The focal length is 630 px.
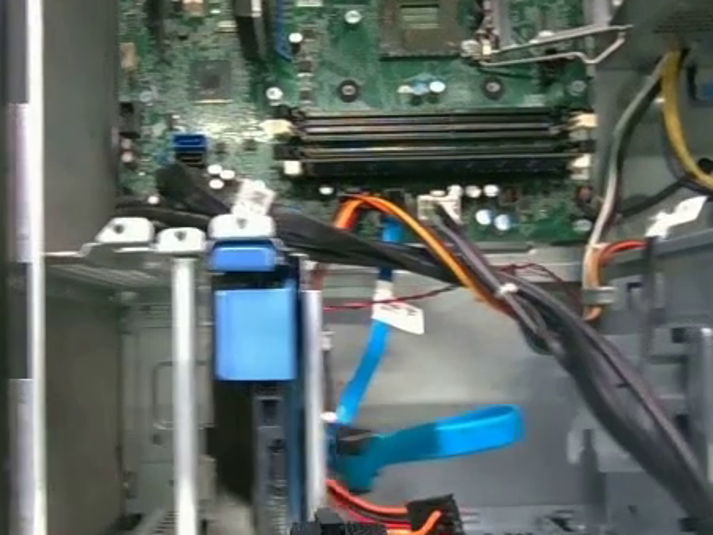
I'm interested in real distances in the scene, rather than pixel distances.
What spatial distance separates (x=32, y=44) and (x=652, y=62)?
304mm

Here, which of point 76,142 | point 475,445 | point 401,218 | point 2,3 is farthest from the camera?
point 401,218

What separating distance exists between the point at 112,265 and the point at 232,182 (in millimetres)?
125

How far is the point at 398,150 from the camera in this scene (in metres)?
0.316

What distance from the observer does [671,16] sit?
0.303m

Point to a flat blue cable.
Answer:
(434,437)

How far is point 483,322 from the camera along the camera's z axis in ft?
1.130

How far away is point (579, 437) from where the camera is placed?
28.2 centimetres

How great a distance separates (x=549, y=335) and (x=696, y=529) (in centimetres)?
8.6

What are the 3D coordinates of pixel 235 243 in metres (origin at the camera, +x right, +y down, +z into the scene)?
(-0.035, -0.007, 0.181)

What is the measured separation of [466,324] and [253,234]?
0.192 metres

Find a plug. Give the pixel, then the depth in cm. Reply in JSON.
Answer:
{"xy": [417, 532], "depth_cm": 18.2}

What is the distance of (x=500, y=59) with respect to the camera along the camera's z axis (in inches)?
13.32

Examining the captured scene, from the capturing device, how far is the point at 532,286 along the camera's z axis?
0.278 metres

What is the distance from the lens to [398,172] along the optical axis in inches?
12.55

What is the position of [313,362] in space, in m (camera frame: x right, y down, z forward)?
(-0.013, 0.029, 0.188)

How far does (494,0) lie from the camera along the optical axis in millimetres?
338

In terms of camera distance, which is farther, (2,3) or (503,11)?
(503,11)

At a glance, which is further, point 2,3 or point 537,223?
point 537,223

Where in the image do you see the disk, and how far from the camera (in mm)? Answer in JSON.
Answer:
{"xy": [256, 325], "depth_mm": 177}
